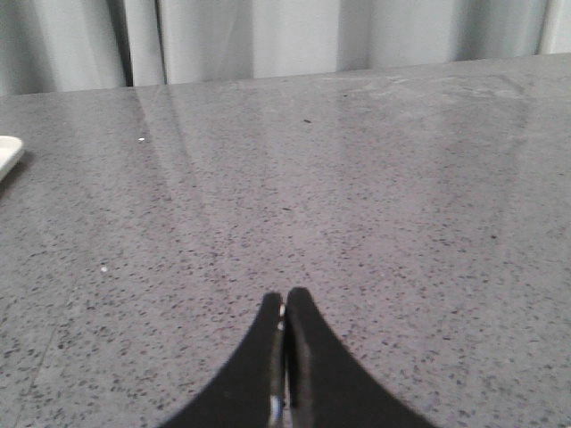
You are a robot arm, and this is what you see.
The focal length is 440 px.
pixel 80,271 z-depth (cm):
24.7
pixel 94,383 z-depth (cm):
18.2
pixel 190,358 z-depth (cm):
19.1
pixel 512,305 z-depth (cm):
21.1
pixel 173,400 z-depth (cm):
17.3
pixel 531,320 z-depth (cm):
20.3
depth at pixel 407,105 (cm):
47.7
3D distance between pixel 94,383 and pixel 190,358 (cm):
3.9
